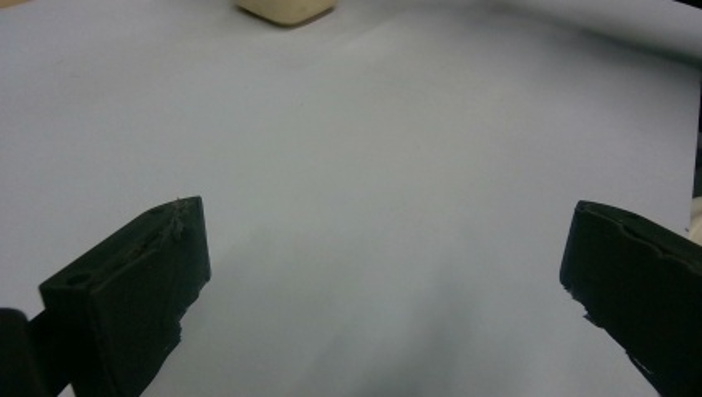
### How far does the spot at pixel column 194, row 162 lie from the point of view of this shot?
201 mm

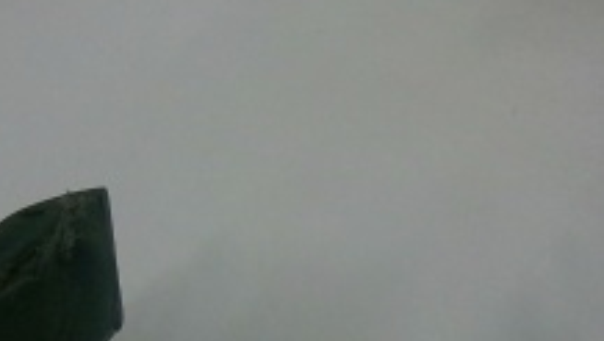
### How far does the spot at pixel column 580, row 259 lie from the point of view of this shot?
175 mm

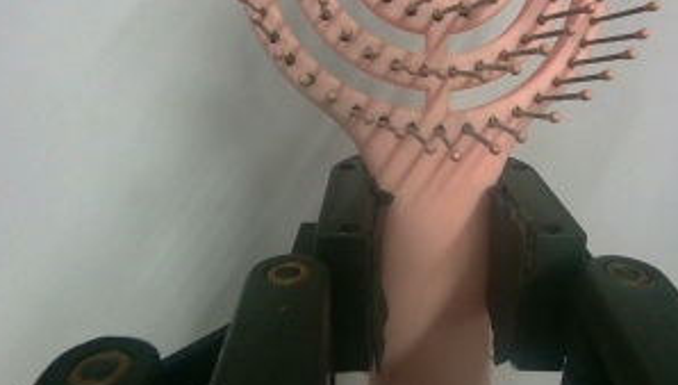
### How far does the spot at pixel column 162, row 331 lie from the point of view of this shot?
159 mm

